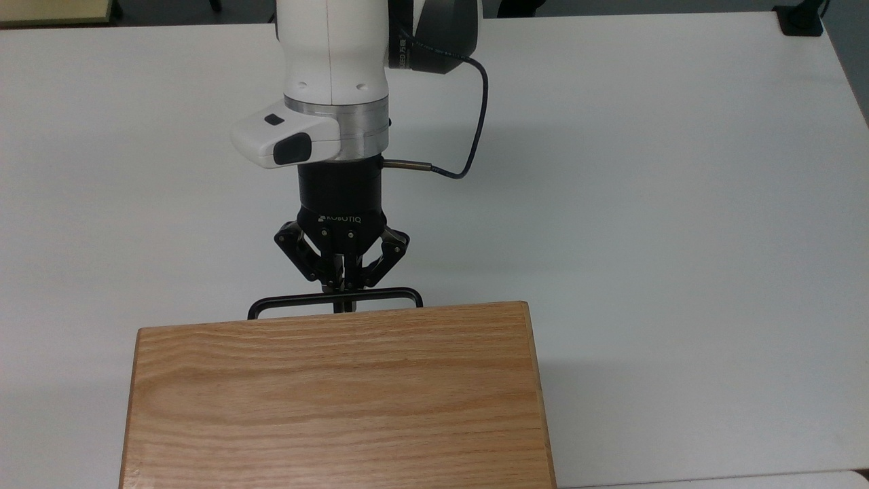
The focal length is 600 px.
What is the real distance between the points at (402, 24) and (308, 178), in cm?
15.7
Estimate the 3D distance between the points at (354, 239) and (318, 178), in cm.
7.2
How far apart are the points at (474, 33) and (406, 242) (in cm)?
20.3
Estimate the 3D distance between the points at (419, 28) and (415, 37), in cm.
0.9
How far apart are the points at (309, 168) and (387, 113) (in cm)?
8.2
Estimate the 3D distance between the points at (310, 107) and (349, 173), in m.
0.064
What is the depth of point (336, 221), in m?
0.562
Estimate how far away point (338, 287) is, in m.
0.603
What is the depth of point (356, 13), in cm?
44.8
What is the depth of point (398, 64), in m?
0.572
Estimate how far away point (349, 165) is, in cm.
53.3
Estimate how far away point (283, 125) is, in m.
0.478
